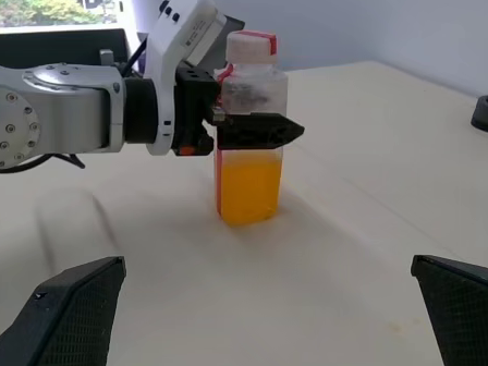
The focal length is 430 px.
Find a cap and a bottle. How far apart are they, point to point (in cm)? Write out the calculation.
Cap: pixel (249, 47), depth ≈ 31.9 cm
Bottle: pixel (255, 87), depth ≈ 32.6 cm
Gap in the image plane ≈ 2.8 cm
Depth gap = 32.6 - 31.9 = 0.7 cm
Distance = sqrt(gap in the image plane^2 + depth gap^2) = sqrt(2.8^2 + 0.7^2) = 2.9 cm
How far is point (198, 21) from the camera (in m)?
0.29
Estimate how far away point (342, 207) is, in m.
0.43
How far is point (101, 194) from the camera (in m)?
0.43
